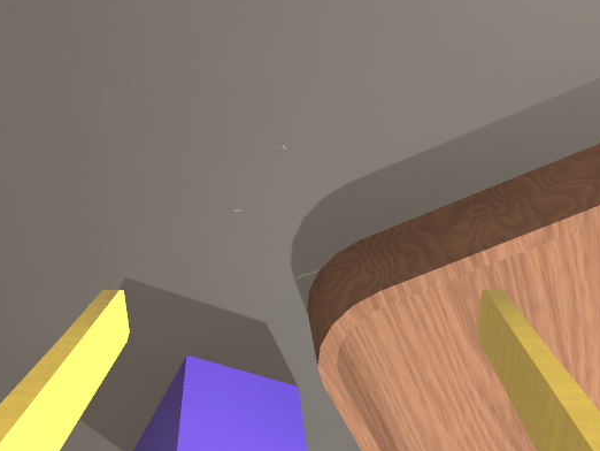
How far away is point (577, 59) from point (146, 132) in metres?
0.140

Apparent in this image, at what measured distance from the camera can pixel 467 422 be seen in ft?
0.834

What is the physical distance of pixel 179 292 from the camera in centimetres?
19.9

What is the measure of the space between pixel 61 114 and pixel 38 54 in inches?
0.71

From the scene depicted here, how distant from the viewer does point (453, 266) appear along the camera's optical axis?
0.167m

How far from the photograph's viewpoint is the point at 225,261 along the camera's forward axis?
194mm

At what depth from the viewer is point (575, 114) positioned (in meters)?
0.178

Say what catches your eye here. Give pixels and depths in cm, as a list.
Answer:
- tray [563, 287]: 21.5 cm
- block [222, 435]: 19.2 cm

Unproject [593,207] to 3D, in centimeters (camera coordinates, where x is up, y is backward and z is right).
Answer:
(0.5, -16.1, 9.1)

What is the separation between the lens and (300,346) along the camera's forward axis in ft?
0.722

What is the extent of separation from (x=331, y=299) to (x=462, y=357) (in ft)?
0.271

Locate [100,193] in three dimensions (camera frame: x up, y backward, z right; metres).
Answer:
(0.011, -0.174, -0.066)

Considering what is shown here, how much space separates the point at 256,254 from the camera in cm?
19.3

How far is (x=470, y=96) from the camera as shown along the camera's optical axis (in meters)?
0.170

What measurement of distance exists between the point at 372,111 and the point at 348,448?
17.2 cm
